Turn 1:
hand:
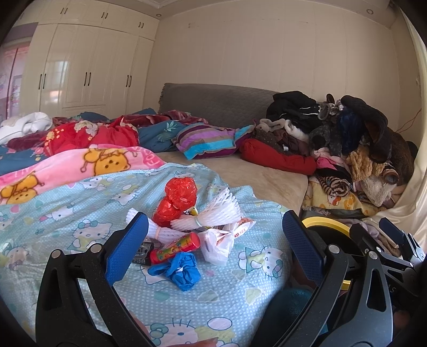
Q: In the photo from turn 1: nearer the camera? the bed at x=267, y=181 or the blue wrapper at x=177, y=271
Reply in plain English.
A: That would be the blue wrapper.
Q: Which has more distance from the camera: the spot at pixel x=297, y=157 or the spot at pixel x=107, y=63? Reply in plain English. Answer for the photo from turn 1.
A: It's the spot at pixel x=107, y=63.
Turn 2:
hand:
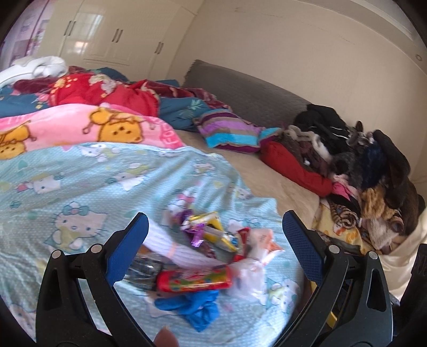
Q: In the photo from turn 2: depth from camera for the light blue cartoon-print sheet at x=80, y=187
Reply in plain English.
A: That's 24.2 cm.
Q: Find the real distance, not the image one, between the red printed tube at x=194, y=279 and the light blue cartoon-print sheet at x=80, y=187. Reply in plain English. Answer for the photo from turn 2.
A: That's roughly 26.8 cm.
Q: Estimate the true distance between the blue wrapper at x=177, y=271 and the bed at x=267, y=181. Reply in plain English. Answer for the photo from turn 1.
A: Best guess: 60.0 cm.
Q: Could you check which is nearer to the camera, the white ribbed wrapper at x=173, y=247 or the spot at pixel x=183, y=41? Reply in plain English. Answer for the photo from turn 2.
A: The white ribbed wrapper at x=173, y=247, by the look of it.
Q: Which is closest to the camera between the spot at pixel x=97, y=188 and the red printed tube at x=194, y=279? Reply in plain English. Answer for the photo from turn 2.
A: Going with the red printed tube at x=194, y=279.
